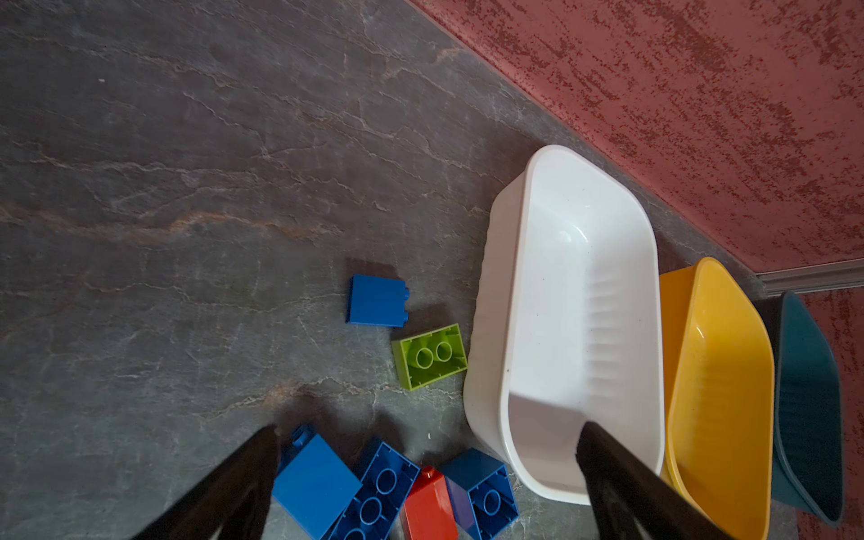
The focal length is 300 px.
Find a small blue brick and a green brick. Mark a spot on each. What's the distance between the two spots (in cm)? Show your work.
Small blue brick: pixel (376, 295), depth: about 21.2 cm
Green brick: pixel (430, 355), depth: about 21.6 cm
Gap in the image plane: about 5.5 cm
Depth gap = 21.6 - 21.2 = 0.4 cm
Total distance = sqrt(gap in the image plane^2 + depth gap^2) = sqrt(5.5^2 + 0.4^2) = 5.5 cm
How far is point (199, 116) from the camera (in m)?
0.200
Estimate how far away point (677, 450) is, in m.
0.345
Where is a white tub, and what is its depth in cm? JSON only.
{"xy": [565, 361], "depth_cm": 29.4}
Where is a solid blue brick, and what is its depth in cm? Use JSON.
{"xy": [316, 484], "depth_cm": 16.2}
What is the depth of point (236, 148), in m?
0.206
